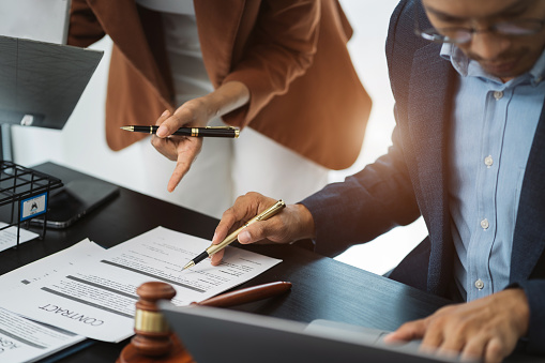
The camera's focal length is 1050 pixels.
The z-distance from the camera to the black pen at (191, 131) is 131.0cm.
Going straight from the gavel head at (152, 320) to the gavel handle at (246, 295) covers 14.4cm.
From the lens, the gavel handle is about 107.9cm away.
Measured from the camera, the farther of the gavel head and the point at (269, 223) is the point at (269, 223).
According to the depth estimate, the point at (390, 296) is 112.0cm from the camera.
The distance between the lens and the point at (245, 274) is 116.4cm.
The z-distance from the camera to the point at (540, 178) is 110.9cm.
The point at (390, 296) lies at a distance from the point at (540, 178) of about 20.2cm.
